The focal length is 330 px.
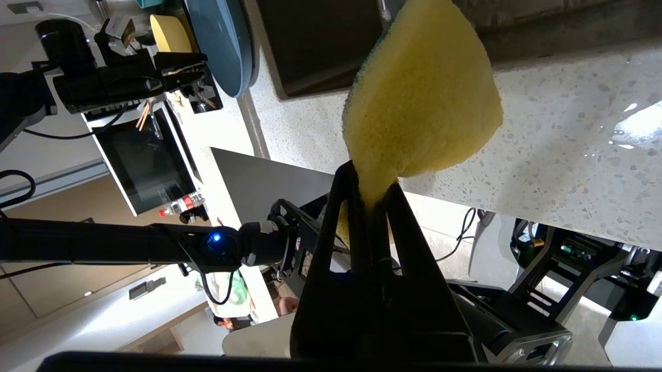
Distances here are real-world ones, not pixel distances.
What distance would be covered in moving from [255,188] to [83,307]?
2.47 meters

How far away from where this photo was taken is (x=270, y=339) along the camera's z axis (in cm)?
34.5

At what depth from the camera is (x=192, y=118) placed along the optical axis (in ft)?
3.35

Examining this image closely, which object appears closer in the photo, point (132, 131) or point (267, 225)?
point (267, 225)

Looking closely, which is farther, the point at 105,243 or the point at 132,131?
the point at 132,131

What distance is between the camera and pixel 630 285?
0.85 m

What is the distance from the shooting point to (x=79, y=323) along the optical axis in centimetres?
261.1

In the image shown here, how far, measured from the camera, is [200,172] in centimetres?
133.7

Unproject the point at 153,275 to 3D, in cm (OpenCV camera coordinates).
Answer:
(-160.8, 79.2, 295.4)

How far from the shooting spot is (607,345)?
86.9cm

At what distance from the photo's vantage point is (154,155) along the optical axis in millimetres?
1260

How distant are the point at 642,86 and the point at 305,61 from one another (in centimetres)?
40.3

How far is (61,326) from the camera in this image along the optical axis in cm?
257.0

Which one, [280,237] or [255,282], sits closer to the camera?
[280,237]

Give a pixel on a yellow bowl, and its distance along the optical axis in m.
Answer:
(168, 34), 0.680 m

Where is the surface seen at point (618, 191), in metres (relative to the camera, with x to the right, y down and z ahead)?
(0.147, 0.002, 0.169)

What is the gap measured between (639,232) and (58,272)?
3439 mm

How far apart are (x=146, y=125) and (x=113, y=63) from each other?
2.631 ft
